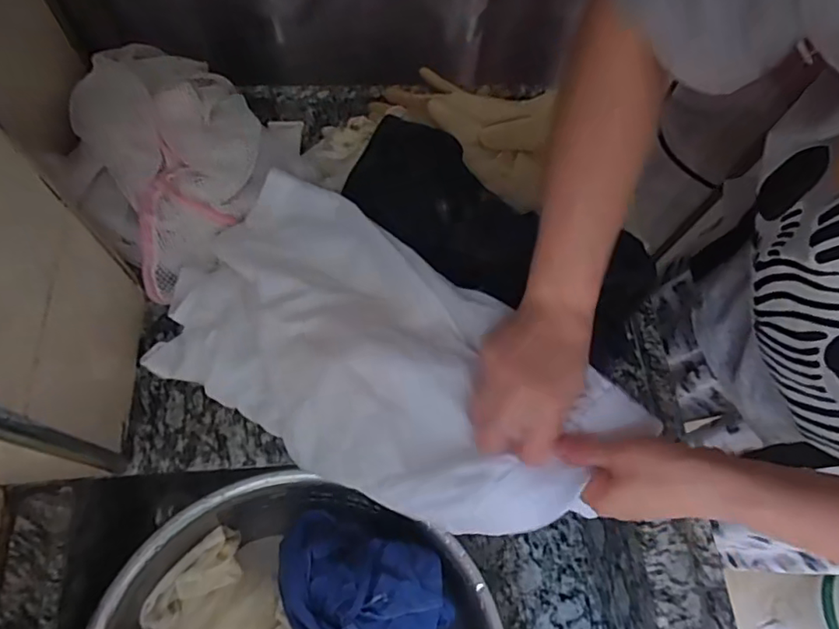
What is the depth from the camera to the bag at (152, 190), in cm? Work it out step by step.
Edge pixels: (159, 49), (159, 304)
True size across the view ≈ 24.3 cm
Size in the image = 304 - 49 = 255 px
Focal length ≈ 540 px
Distance from the camera = focal length · true size / size in the image = 540 · 24.3 / 255 = 51.5 cm
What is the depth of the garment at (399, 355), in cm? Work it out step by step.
Edge pixels: (218, 266), (594, 516)
True size across the view ≈ 37.9 cm
Size in the image = √((594 - 218)² + (516 - 266)²) = 452 px
Distance from the camera = focal length · true size / size in the image = 540 · 37.9 / 452 = 45.3 cm
